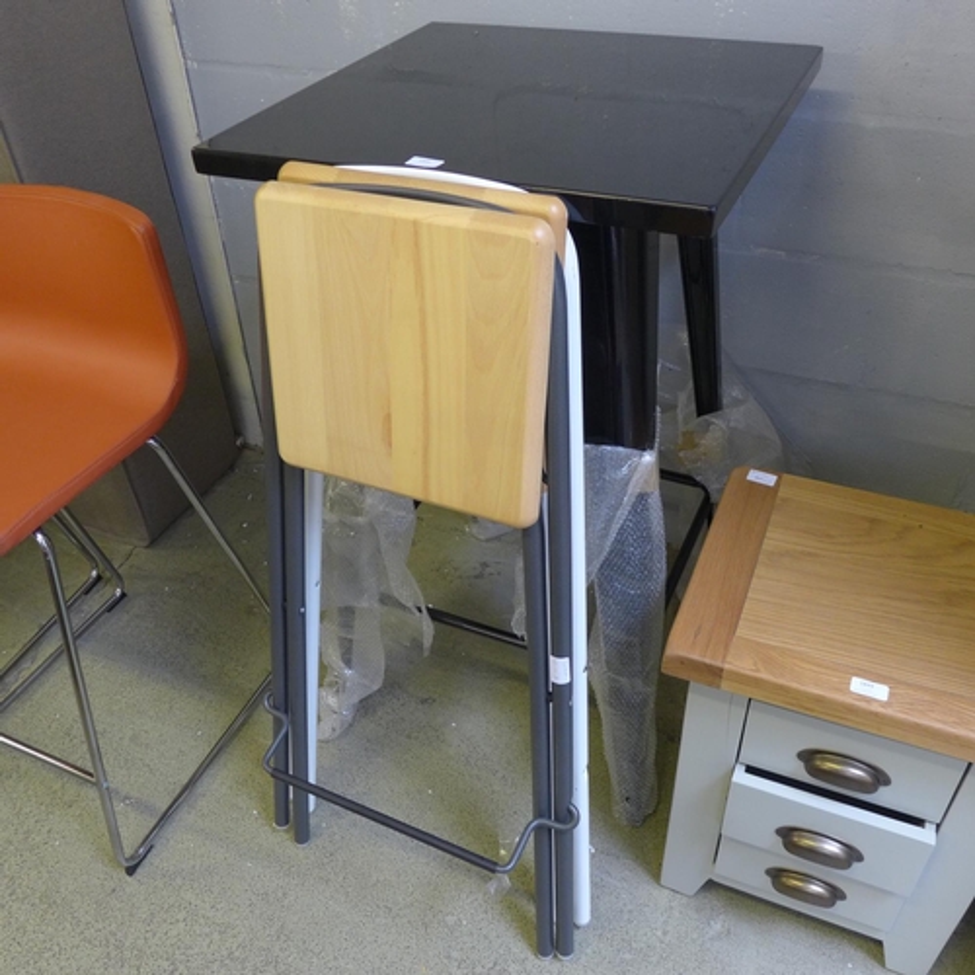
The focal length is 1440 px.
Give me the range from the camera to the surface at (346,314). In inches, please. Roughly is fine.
about 53 in
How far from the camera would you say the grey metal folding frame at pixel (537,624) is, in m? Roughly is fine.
about 1.47 m
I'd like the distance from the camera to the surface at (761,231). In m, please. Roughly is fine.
about 1.86 m
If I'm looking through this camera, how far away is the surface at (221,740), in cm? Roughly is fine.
about 200 cm
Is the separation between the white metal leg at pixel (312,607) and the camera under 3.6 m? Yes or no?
yes
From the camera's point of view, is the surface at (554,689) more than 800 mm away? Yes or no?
yes
